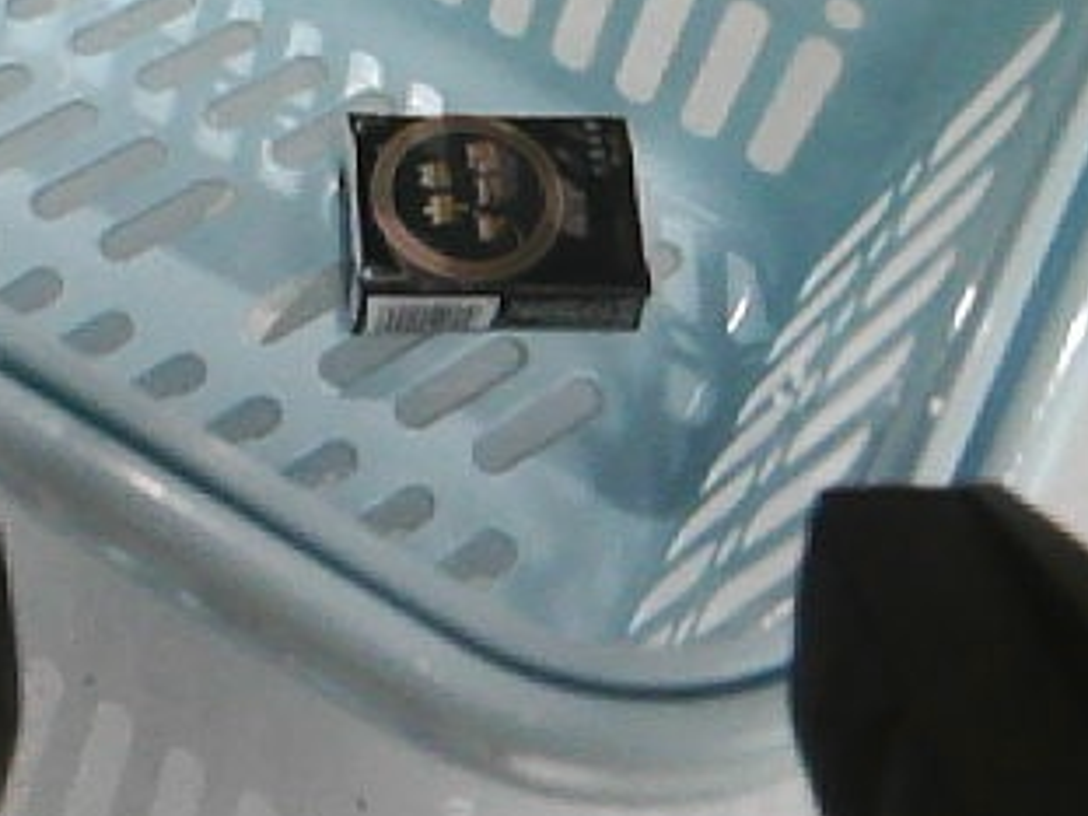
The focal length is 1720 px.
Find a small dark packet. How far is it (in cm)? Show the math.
Location: (491, 218)
Edges: (341, 224), (641, 224)
Span in pixels = 641 - 341 = 300 px
Actual span: about 7.4 cm
Depth = focal length * actual span / span in pixels = 1720 * 7.4 / 300 = 42.4 cm
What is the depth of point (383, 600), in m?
0.220
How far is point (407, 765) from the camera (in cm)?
38.8
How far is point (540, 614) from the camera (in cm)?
39.8
